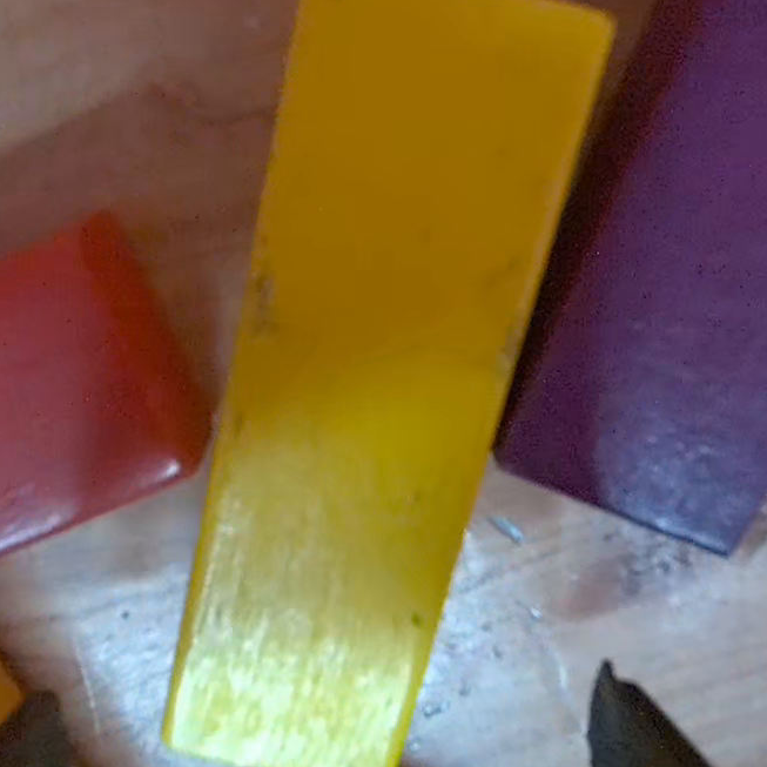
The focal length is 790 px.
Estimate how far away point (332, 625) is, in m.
0.09
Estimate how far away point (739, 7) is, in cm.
7.4
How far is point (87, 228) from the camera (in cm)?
9.0
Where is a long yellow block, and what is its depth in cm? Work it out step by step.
Location: (444, 71)
Endpoints: (237, 342), (500, 409)
Size in the image = sqrt((500 - 237)^2 + (409 - 342)^2) = 271 px
True size: about 2.8 cm
Depth = focal length * true size / size in the image = 790 * 2.8 / 271 = 8.2 cm
